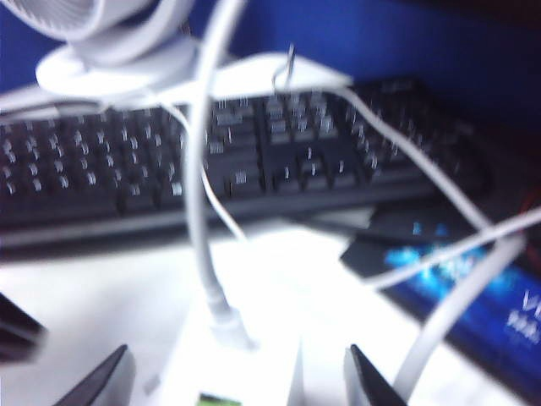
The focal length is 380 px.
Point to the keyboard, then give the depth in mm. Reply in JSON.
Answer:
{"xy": [212, 161], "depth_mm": 280}

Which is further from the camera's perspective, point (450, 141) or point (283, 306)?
point (450, 141)

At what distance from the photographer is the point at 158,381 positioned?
197 millimetres

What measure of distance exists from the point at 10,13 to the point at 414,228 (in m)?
0.548

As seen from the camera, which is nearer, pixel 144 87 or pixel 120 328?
pixel 120 328

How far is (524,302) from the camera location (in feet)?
0.670

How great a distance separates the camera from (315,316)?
21.7 centimetres

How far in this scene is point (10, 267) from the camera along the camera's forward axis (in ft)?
0.850

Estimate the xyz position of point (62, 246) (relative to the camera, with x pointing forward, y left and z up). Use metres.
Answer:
(0.251, 0.139, -0.029)

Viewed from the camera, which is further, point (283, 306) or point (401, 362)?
point (283, 306)

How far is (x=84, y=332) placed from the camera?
0.722 feet

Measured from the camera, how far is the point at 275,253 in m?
0.253

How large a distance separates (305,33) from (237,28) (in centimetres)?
14.1

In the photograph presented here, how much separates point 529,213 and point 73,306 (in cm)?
29.2

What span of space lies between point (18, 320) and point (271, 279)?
0.489 feet

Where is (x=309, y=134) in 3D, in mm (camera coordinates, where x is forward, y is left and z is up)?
(298, -27, 53)

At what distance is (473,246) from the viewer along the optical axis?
231mm

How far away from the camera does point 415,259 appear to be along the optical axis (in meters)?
0.229
